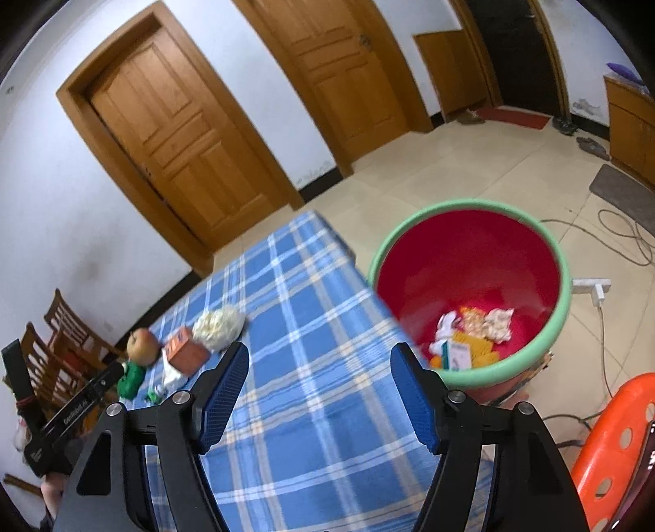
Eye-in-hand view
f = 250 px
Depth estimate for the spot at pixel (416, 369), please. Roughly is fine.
4 inches

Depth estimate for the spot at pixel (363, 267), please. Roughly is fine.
44 inches

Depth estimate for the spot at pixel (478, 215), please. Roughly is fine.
11 inches

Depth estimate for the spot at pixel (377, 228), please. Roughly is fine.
49 inches

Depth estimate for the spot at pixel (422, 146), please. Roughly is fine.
64 inches

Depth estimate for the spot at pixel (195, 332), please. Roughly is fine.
11 inches

